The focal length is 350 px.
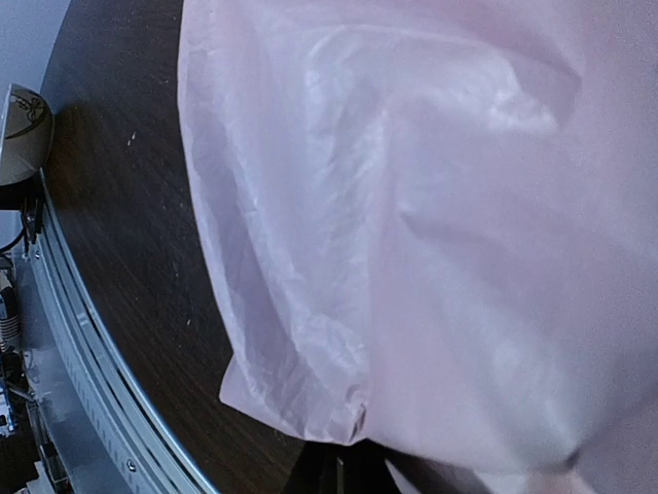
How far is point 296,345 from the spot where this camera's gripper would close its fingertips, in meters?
0.029

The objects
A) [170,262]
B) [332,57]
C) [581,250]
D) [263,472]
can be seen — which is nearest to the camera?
[581,250]

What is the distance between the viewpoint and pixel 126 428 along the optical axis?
7.44 inches

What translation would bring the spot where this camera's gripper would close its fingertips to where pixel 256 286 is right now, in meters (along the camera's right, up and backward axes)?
(-0.025, 0.042, -0.012)

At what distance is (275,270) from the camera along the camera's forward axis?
102 mm

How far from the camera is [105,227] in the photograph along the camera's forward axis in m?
0.186

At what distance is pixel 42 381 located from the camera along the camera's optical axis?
0.377 meters

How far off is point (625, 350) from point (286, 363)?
0.302 feet

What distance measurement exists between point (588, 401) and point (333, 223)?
0.263ft

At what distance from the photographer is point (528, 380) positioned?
0.226ft

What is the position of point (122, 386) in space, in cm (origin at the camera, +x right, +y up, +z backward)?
(-13.8, -9.2, -18.6)

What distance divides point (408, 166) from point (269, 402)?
0.081 meters

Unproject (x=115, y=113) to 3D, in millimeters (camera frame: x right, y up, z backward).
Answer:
(-140, 84, -182)

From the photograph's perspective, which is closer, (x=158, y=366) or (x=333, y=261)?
(x=333, y=261)

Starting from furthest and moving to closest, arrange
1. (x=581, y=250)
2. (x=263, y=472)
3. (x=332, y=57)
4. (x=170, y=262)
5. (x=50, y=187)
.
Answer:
(x=50, y=187), (x=170, y=262), (x=263, y=472), (x=332, y=57), (x=581, y=250)

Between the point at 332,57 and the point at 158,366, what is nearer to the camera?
the point at 332,57

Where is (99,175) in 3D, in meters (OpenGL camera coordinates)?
(-0.157, 0.047, -0.194)

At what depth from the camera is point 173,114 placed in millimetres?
142

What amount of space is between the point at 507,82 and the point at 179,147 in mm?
128

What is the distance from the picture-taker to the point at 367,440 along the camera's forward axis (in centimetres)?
7.7

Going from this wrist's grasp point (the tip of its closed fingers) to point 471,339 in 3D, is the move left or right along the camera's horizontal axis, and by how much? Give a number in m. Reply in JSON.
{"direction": "right", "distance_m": 0.031}

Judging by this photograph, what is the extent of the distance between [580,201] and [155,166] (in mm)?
167

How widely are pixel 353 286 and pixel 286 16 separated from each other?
3.29 inches

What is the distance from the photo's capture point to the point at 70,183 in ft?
0.776

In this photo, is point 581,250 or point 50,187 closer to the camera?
point 581,250

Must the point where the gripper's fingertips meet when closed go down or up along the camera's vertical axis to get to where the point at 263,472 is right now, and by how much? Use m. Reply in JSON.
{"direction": "down", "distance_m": 0.037}

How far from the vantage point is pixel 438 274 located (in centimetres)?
8.0
